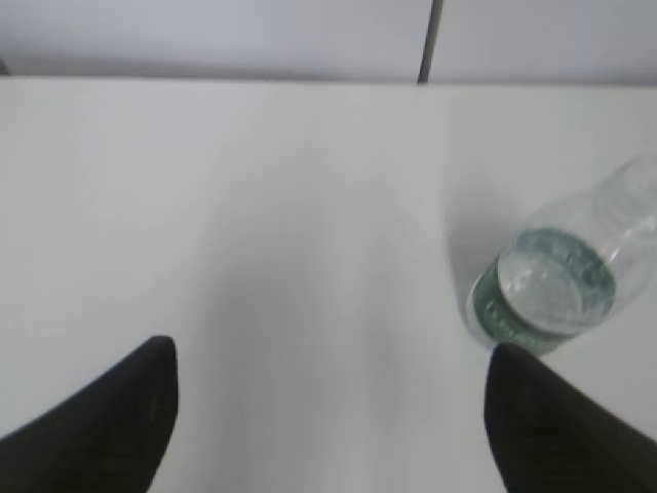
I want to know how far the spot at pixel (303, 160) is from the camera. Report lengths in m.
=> Measured from the camera, the spot at pixel (303, 160) is 0.392 metres away.
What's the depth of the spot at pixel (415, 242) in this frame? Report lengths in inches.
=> The distance between the lens and the spot at pixel (415, 242) is 14.0 inches.
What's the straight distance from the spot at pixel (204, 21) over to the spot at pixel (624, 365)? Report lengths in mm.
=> The real-world distance between the spot at pixel (204, 21) and the spot at pixel (624, 365) is approximately 384 millimetres.
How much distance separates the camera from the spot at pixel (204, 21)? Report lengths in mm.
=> Along the camera's viewing axis, the spot at pixel (204, 21) is 402 millimetres out.
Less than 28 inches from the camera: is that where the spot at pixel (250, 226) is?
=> yep
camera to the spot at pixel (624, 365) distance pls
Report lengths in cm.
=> The spot at pixel (624, 365) lies at roughly 31.2 centimetres from the camera.
